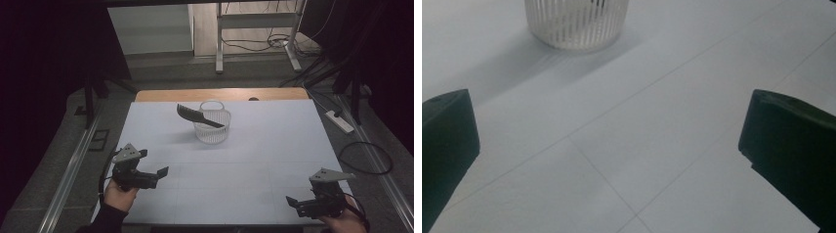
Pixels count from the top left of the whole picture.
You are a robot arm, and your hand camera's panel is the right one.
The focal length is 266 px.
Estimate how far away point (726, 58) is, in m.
0.347
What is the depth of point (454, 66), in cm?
28.2
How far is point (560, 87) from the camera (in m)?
0.283
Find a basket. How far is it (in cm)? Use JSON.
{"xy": [577, 9], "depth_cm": 26.6}
